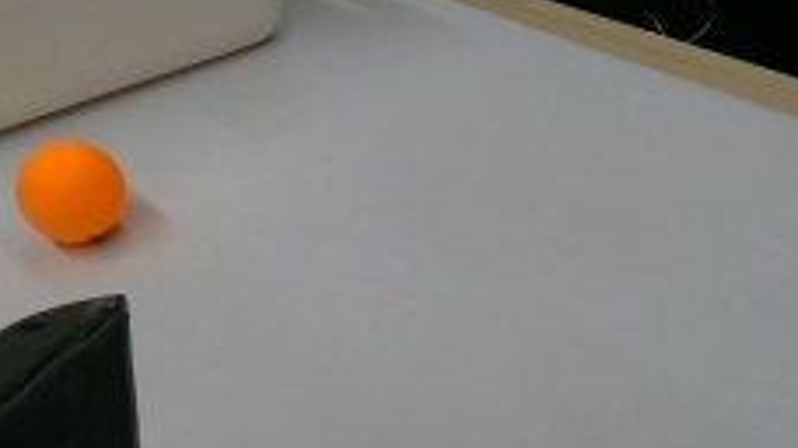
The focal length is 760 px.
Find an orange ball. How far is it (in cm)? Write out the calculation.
Pixel: (71, 183)
Edge pixels: (70, 141), (70, 243)
Size in pixels = 243 - 141 = 102 px
Physical size ≈ 3.8 cm
Depth = focal length * physical size / size in pixels = 760 * 3.8 / 102 = 28.3 cm
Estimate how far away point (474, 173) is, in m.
0.341
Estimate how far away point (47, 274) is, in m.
0.290
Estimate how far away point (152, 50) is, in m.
0.403
